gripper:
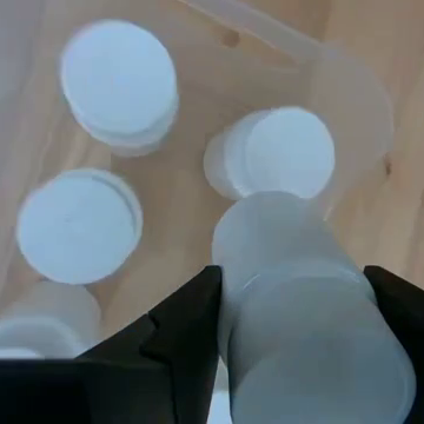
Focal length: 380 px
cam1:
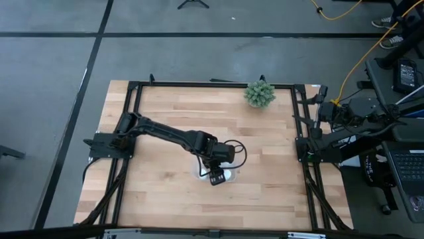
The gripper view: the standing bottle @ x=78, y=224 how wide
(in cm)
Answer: 3.9
